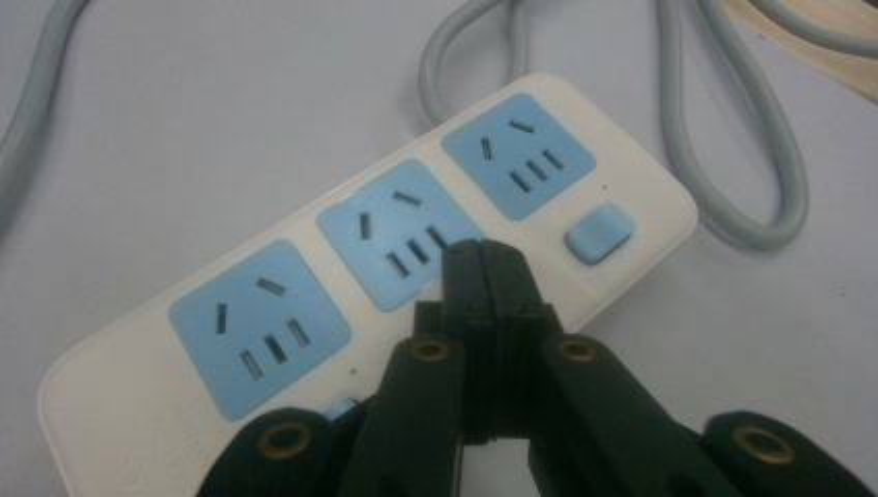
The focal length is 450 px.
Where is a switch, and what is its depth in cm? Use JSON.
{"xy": [597, 235], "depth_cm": 12.0}
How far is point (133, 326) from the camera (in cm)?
10.9
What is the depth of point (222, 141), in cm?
16.4
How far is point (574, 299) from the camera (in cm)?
11.5
